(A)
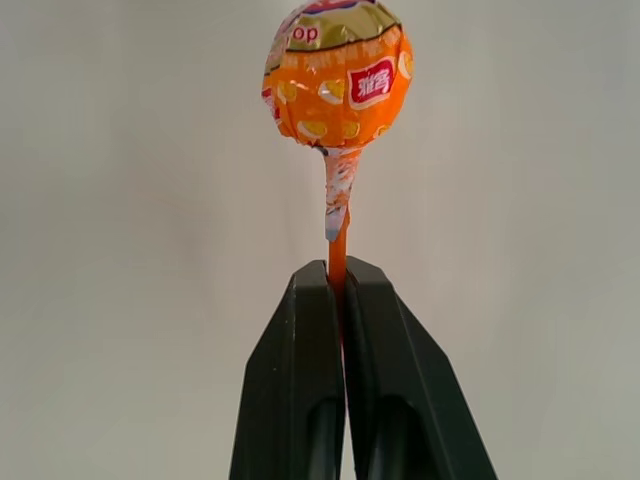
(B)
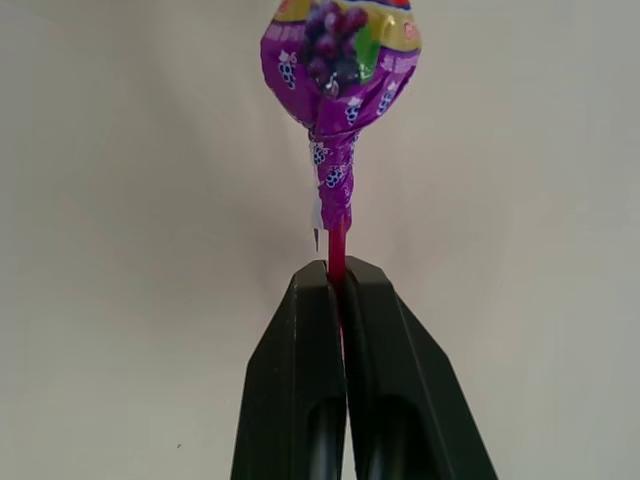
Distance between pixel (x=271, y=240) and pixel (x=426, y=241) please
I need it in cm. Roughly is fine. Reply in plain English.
distance from pixel (x=271, y=240) to pixel (x=426, y=241) is roughly 5 cm
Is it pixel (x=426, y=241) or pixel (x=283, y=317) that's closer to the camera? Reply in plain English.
Of pixel (x=426, y=241) and pixel (x=283, y=317), nearest the camera position is pixel (x=283, y=317).
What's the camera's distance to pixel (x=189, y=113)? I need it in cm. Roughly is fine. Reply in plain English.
Relative to the camera, pixel (x=189, y=113) sits at a depth of 10 cm.
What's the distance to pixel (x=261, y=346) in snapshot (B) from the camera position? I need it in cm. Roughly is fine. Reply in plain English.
Pixel (x=261, y=346) in snapshot (B) has a depth from the camera of 7 cm.
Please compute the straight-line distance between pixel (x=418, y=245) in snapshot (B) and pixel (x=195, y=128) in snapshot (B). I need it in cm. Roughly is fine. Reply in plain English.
Measured in 3D, the distance from pixel (x=418, y=245) in snapshot (B) to pixel (x=195, y=128) in snapshot (B) is 7 cm.
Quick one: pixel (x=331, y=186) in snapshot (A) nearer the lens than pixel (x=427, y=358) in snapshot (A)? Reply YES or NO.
NO.
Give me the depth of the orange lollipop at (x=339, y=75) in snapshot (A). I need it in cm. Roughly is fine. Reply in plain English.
Judging by eye, the orange lollipop at (x=339, y=75) in snapshot (A) is 7 cm from the camera.
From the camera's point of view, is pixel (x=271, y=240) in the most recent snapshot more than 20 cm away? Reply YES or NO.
NO.
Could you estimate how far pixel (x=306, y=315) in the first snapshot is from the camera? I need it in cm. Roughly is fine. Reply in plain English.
Pixel (x=306, y=315) in the first snapshot has a depth from the camera of 7 cm.
